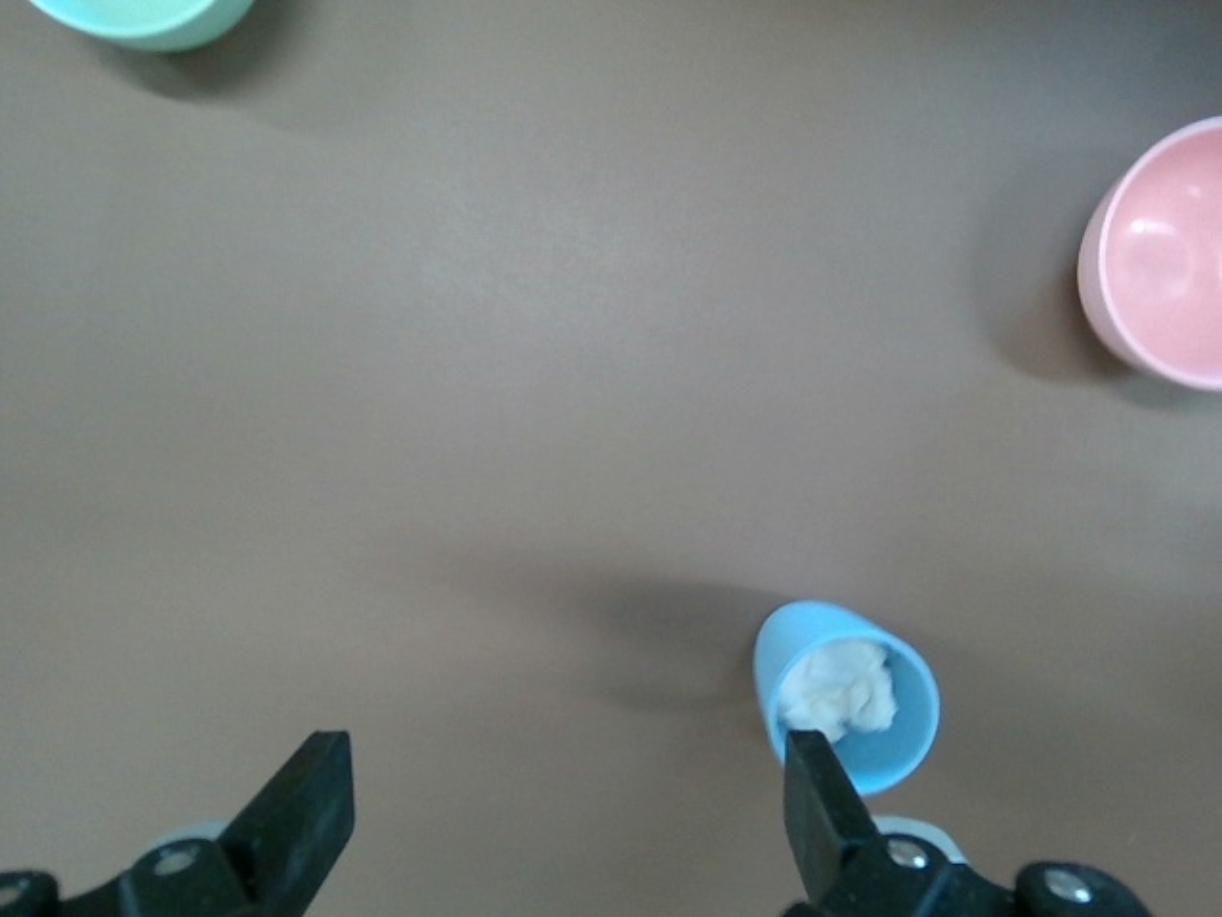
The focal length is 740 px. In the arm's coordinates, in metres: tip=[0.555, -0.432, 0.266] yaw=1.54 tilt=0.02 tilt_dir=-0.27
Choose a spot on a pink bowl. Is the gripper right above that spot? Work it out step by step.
Pink bowl: pixel (1152, 247)
Going straight down, the gripper lands at: (602, 522)
Gap right in the image: about 0.314 m
Gap up in the image: about 0.152 m
Image right, in the arm's axes = (cos(yaw), sin(yaw)) = (cos(1.54), sin(1.54)) = (0.031, 1.000)
Image up, in the arm's axes = (-sin(yaw), cos(yaw)) = (-1.000, 0.031)
Move = gap right * image right + gap up * image up = 0.314 * (0.031, 1.000) + 0.152 * (-1.000, 0.031) = (-0.142, 0.319) m
Goal = tip + move = (0.555, -0.432) + (-0.142, 0.319) = (0.413, -0.113) m
Length of the move = sqrt((-0.142)^2 + 0.319^2) = 0.349 m
Lined up (within 0.02 m)? 0.349 >= 0.02, so no
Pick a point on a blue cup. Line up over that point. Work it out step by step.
Blue cup: pixel (875, 759)
Going straight down, the gripper lands at: (602, 522)
Gap right in the image: about 0.135 m
Gap up in the image: about -0.109 m
Image right, in the arm's axes = (cos(yaw), sin(yaw)) = (cos(1.54), sin(1.54)) = (0.031, 1.000)
Image up, in the arm's axes = (-sin(yaw), cos(yaw)) = (-1.000, 0.031)
Move = gap right * image right + gap up * image up = 0.135 * (0.031, 1.000) + (-0.109) * (-1.000, 0.031) = (0.113, 0.132) m
Goal = tip + move = (0.555, -0.432) + (0.113, 0.132) = (0.668, -0.300) m
Length of the move = sqrt(0.113^2 + 0.132^2) = 0.174 m
Lined up before the move (within 0.02 m)? 0.174 >= 0.02, so no
